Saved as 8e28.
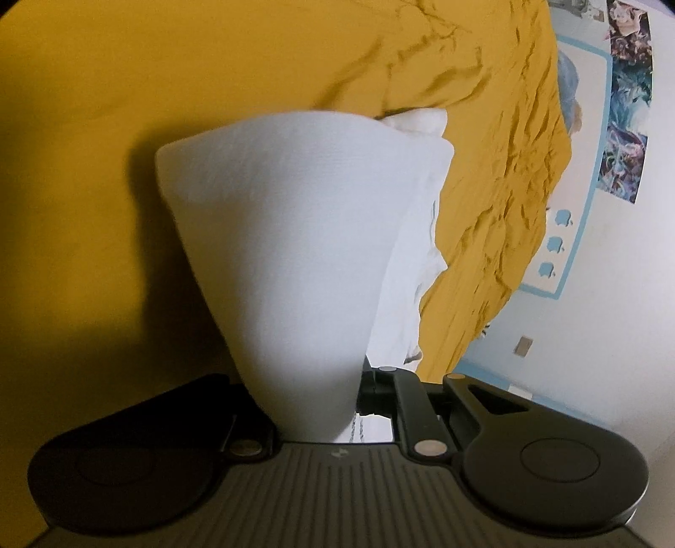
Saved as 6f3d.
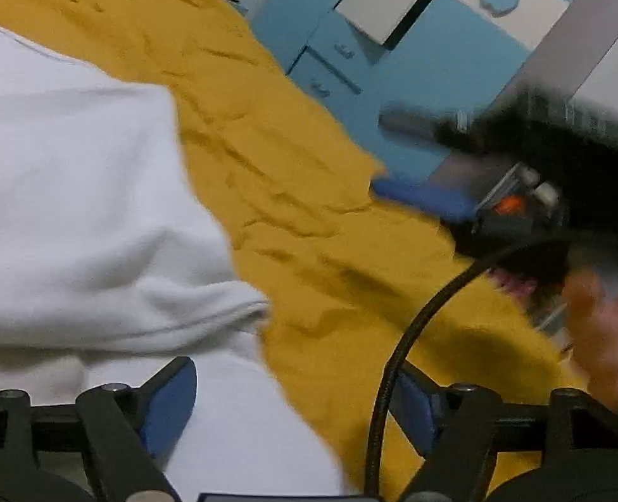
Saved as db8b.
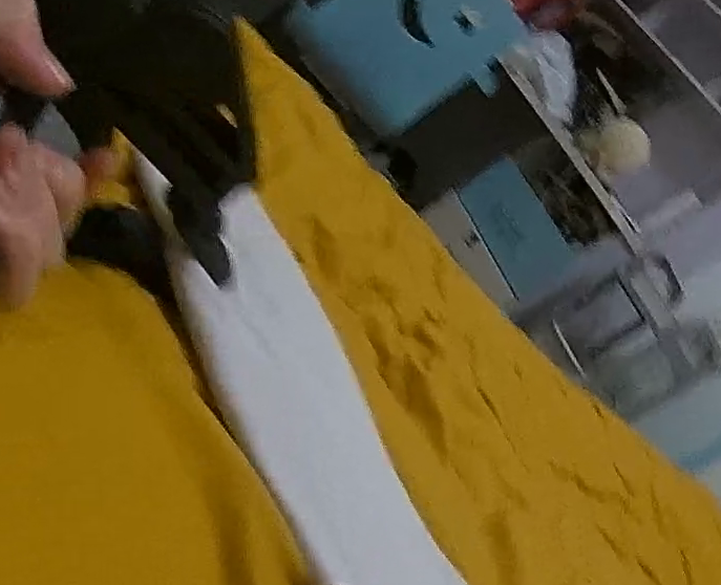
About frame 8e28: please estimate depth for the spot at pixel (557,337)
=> Estimated at 171 cm.
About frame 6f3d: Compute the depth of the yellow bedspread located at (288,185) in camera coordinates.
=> Somewhere near 33 cm.
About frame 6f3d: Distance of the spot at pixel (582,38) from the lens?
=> I'd estimate 127 cm.
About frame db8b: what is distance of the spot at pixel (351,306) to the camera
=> It's 48 cm away.
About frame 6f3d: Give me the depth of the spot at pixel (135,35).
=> Depth: 41 cm.
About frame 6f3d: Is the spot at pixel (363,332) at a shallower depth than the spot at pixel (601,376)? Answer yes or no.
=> no
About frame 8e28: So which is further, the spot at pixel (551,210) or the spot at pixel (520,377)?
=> The spot at pixel (520,377) sits farther back.
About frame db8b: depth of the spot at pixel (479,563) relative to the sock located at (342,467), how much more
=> Roughly 11 cm farther from the camera.
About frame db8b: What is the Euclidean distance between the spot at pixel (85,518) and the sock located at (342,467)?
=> roughly 15 cm
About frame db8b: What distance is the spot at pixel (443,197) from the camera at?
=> It's about 213 cm away.
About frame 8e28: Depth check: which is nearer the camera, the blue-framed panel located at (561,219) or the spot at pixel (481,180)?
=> The spot at pixel (481,180) sits closer.
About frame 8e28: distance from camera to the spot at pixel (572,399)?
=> Roughly 173 cm.
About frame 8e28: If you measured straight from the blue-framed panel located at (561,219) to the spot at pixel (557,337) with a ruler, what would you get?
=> Around 79 cm, point to point.
